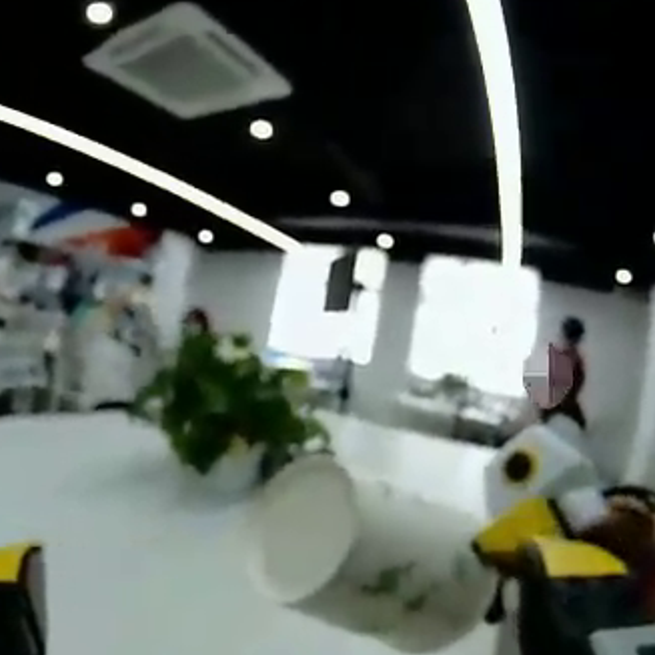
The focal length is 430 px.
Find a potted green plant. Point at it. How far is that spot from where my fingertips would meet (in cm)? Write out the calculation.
Where the fingertips would meet: pixel (262, 532), depth: about 12.4 cm
Potted green plant: pixel (227, 405), depth: about 73.4 cm
Forward = object depth - fingertip depth = 73.4 - 12.4 = 61.0 cm
Right of the fingertips: about -7.2 cm
Down from the fingertips: about 1.5 cm
Straight-line distance = sqrt(forward^2 + right^2 + down^2) = sqrt(61.0^2 + (-7.2)^2 + 1.5^2) = 61.4 cm
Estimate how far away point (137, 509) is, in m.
0.68
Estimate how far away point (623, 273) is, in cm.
391.0
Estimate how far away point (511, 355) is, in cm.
462.7
